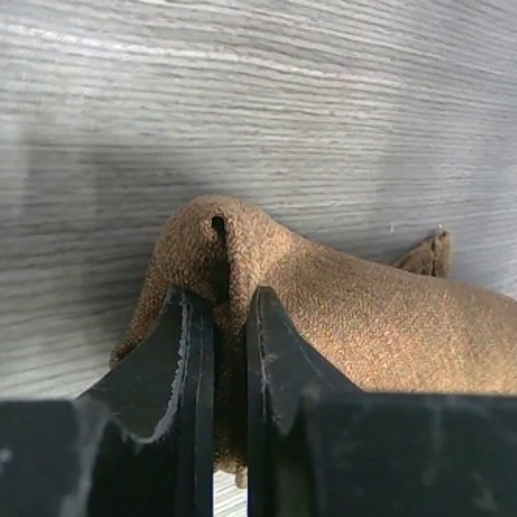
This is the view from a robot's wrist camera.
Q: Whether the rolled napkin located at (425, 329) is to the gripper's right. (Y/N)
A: Y
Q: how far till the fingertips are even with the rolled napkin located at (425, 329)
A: 1.0 cm more.
